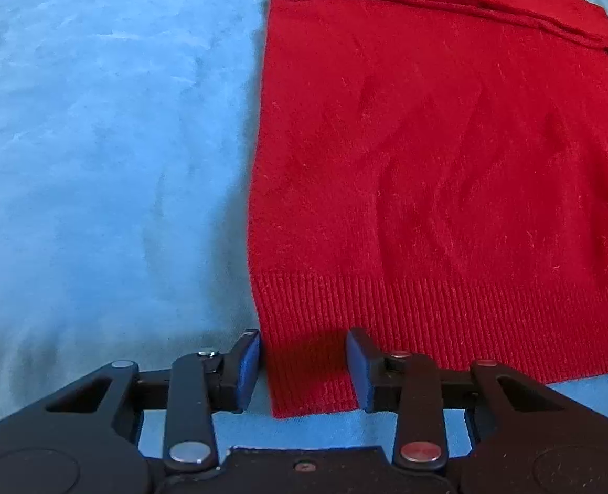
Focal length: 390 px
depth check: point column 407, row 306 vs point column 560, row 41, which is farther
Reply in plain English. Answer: Of the pair point column 407, row 306 and point column 560, row 41, the one farther out is point column 560, row 41.
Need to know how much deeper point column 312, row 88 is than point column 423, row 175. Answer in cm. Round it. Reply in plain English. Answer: Seen from the camera, point column 312, row 88 lies further off than point column 423, row 175 by about 3 centimetres.
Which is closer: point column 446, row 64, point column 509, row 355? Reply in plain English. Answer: When point column 446, row 64 and point column 509, row 355 are compared by distance to the camera, the closer is point column 509, row 355.
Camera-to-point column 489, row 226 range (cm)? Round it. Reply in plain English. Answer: Point column 489, row 226 lies at roughly 19 centimetres from the camera.
